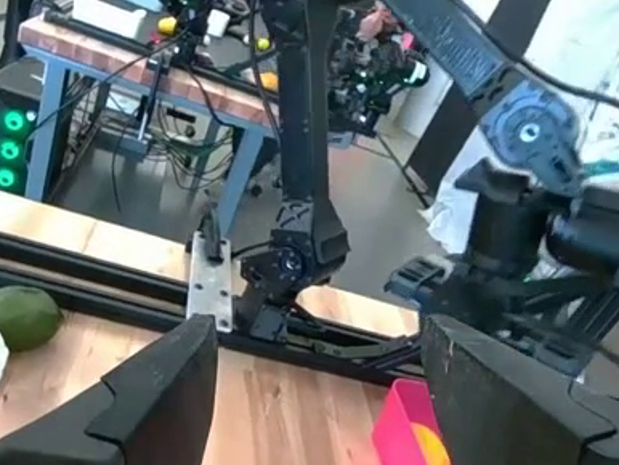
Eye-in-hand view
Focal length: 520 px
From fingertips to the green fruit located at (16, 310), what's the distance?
around 41 centimeters
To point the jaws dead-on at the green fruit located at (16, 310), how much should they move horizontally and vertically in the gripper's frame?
24 centimeters left and 14 centimeters down
